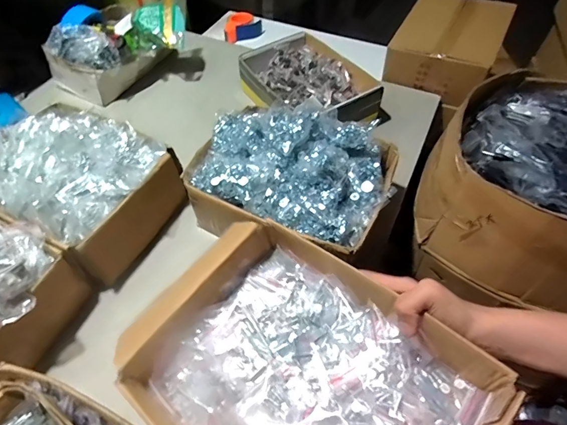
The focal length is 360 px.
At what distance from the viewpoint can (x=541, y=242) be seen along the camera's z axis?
23.84 inches

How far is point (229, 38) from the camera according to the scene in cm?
127.7

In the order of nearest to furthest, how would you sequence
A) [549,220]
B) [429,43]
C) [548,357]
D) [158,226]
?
[548,357] → [549,220] → [158,226] → [429,43]

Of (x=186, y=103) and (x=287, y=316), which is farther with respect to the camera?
(x=186, y=103)

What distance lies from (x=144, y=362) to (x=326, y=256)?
259 mm

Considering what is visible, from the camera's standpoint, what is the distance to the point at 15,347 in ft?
1.732

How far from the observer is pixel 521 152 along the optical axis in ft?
2.328

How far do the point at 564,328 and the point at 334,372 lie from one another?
0.231m

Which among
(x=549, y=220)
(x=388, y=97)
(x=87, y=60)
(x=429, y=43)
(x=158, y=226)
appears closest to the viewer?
(x=549, y=220)

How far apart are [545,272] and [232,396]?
551 millimetres

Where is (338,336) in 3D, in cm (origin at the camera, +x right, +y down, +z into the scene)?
(6.5, 14.7, 43.5)

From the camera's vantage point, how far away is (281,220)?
0.582 metres

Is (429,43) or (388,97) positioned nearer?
(388,97)

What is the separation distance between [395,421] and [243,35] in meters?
1.294

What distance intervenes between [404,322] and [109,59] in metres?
0.891

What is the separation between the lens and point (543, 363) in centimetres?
37.0

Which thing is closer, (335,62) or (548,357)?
(548,357)

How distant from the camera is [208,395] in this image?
1.369 feet

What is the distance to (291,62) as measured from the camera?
0.933m

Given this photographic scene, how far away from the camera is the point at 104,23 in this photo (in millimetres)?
1022

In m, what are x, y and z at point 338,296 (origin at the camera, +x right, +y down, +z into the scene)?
(0.068, 0.107, 0.464)

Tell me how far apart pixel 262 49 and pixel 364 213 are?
551 millimetres

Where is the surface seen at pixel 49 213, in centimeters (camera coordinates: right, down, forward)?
(-37.7, 0.2, 56.3)
